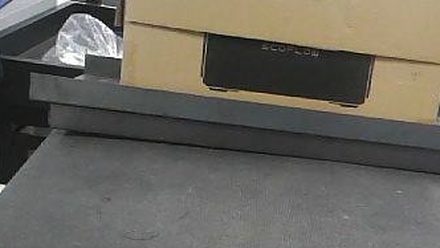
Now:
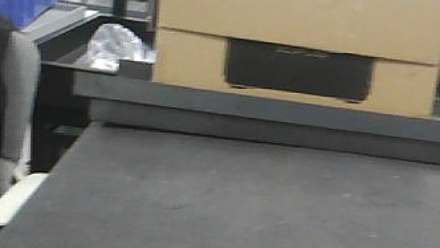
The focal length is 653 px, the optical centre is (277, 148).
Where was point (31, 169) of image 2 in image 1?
out of view
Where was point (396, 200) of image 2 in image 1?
[401, 220]
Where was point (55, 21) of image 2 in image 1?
[21, 11]
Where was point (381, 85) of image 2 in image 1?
[381, 86]
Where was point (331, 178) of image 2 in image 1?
[326, 194]
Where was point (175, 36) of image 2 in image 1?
[145, 32]
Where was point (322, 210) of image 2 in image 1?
[317, 235]
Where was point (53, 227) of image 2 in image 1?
out of view
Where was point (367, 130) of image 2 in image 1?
[366, 137]
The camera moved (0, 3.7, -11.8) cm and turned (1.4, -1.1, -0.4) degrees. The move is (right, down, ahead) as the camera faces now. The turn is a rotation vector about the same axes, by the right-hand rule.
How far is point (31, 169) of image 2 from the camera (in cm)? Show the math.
Same point in image 1: out of view, so can't triangulate
Estimated depth ≈ 153.5 cm
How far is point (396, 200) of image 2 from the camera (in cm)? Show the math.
Same point in image 1: (401, 220)
Lens distortion: small
Corrected for the turn = (401, 220) rotated by (-1.4, 1.1, 0.4) degrees = (414, 237)
Shift in y = 237 - 200 = 37 px
Pixels from centre = 237 - 148 = 89 px
Depth = (focal length × move down - pixels from centre × move ahead) / shift = (653 × 3.7 - 89 × (-11.8)) / 37 = (2416.1 - (-1050.2)) / 37 = 3466.3 / 37 = 93.7 cm
